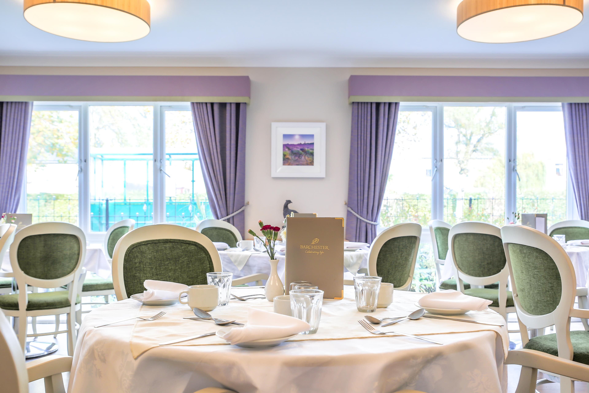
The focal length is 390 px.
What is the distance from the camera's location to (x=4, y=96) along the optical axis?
4887 mm

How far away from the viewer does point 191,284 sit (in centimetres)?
175

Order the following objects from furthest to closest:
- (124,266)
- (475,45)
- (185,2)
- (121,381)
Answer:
(475,45), (185,2), (124,266), (121,381)

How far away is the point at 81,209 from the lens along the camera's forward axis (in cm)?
519

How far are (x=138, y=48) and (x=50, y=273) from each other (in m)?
2.96

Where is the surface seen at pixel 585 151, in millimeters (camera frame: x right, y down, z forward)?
(3711, -571, 5020)

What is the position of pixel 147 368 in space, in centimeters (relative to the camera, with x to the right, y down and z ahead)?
(-31, 36, 82)

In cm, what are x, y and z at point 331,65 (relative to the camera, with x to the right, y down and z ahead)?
(47, -167, 502)

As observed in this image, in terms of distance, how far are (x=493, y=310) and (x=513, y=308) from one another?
1.90 m

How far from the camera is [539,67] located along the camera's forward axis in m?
5.01

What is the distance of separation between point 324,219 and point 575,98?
17.0 ft

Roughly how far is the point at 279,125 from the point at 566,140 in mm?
3705

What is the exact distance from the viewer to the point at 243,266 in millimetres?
2910

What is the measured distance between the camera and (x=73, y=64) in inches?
195

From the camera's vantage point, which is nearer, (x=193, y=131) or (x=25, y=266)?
(x=25, y=266)

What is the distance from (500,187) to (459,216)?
666 mm

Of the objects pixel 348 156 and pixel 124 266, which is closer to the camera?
pixel 124 266

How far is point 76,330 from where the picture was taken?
3363 mm

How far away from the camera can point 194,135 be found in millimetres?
5203

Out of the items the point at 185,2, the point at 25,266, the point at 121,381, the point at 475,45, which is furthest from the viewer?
the point at 475,45

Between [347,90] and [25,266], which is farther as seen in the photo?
[347,90]

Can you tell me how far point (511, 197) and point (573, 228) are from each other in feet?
3.32

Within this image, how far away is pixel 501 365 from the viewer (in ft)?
3.34
